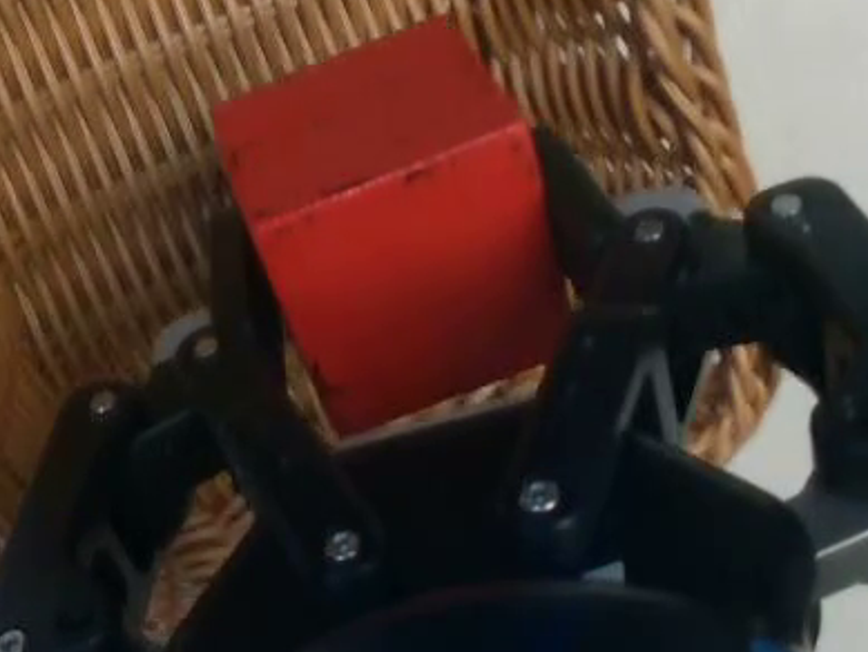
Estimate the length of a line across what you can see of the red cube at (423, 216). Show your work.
Actual size ≈ 4.2 cm
Opposite edges: (270, 277), (539, 170)
Apparent size = √((539 − 270)² + (277 − 170)²) = 289 px
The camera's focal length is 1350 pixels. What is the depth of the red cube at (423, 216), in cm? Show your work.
Depth = focal length × actual size / apparent size = 1350 × 4.2 / 289 = 19.6 cm
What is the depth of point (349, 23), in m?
0.316
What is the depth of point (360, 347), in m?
0.213
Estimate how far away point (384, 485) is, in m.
0.152
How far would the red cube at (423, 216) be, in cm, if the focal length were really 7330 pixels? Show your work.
Depth = focal length × actual size / apparent size = 7330 × 4.2 / 289 = 106.5 cm
